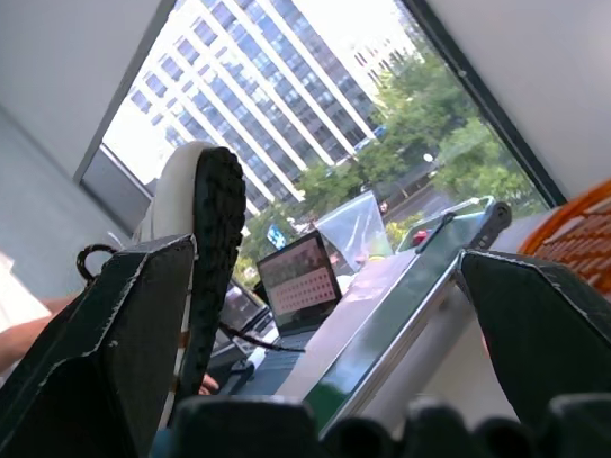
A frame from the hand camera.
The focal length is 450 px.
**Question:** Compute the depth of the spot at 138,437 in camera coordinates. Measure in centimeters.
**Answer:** 6.7 cm.

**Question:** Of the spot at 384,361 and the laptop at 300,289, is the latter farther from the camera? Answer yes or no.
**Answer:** Yes.

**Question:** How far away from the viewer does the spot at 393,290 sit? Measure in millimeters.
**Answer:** 617 mm.

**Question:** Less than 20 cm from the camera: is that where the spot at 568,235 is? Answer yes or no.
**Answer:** No.

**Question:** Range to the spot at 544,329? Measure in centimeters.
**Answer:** 7.5 cm.

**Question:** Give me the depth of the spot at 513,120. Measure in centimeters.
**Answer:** 80.2 cm.

